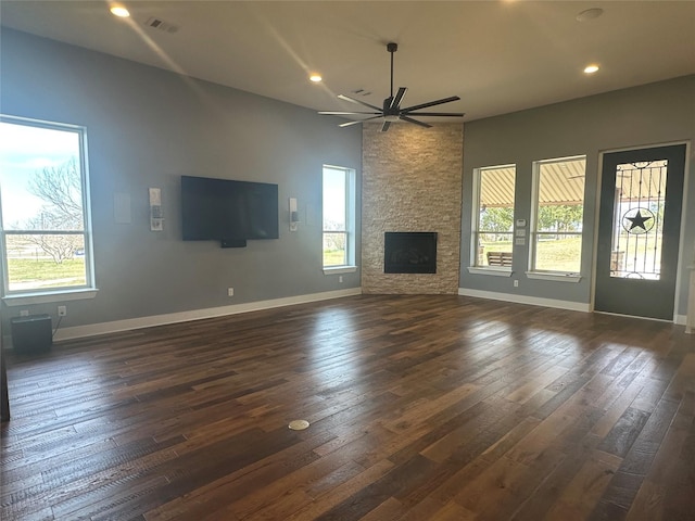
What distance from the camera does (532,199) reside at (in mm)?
6746

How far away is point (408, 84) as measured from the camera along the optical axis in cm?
555

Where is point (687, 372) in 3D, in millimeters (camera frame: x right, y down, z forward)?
(3029, 1000, 3490)

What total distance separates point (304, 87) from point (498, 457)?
17.1ft

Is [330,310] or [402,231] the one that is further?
[402,231]

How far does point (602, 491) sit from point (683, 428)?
43.4 inches

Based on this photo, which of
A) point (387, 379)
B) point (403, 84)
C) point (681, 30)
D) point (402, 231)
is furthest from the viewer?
point (402, 231)

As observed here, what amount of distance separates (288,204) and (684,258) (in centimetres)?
576

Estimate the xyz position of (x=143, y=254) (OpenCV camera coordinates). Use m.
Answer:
(-2.63, -0.08, 5.07)

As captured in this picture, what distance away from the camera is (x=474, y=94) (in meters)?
5.99

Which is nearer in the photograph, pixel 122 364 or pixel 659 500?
pixel 659 500

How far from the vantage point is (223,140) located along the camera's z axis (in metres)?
5.68

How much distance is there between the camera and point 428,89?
18.9 ft

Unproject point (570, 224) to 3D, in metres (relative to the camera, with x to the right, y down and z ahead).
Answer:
(3.66, -0.60, 6.43)

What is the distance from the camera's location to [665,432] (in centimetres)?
246

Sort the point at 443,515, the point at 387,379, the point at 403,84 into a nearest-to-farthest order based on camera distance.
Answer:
the point at 443,515 < the point at 387,379 < the point at 403,84

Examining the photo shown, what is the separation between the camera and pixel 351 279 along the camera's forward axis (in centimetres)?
762

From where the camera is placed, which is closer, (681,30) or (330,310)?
(681,30)

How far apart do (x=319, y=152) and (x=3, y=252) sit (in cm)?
458

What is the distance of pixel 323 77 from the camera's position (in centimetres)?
529

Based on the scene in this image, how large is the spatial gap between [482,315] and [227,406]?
4.21 meters

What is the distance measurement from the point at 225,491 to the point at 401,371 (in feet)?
6.34

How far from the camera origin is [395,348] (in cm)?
417
